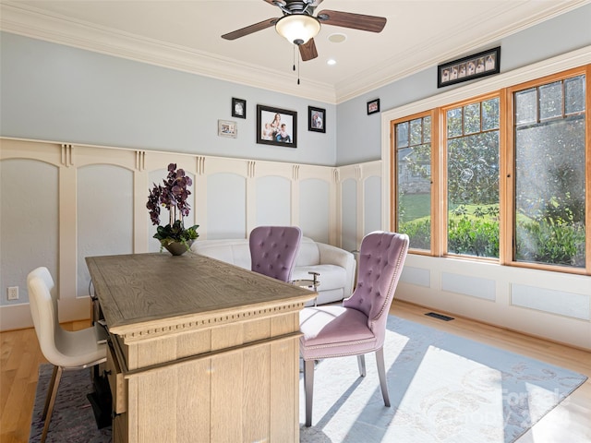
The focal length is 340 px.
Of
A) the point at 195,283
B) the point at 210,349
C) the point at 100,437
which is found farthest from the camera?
the point at 100,437

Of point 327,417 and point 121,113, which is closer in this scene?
point 327,417

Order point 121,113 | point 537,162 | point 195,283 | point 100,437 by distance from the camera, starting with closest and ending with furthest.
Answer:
point 195,283
point 100,437
point 537,162
point 121,113

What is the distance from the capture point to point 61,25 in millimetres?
3535

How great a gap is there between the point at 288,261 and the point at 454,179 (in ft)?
7.93

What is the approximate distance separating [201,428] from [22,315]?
3.45 m

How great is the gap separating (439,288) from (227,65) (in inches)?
154

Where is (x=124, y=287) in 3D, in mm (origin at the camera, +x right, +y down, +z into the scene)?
(-721, 278, 1431)

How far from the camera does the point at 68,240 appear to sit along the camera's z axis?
364 centimetres

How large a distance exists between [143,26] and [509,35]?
380cm

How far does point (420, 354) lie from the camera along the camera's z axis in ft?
9.29

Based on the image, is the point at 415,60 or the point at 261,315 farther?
the point at 415,60

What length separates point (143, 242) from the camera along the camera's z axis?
4035 millimetres

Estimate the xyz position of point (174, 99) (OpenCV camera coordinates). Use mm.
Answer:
(-1513, -1536, 4266)

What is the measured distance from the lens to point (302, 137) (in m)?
5.33

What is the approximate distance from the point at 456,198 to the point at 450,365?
6.84 ft

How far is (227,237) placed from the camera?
4609 millimetres

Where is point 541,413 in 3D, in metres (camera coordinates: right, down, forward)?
(1.44, 1.13, 1.99)

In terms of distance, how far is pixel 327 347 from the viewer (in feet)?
6.46

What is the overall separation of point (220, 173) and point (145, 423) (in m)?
3.81

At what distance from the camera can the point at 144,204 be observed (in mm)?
4035

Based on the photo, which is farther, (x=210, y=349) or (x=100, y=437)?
(x=100, y=437)

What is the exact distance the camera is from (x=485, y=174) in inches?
147
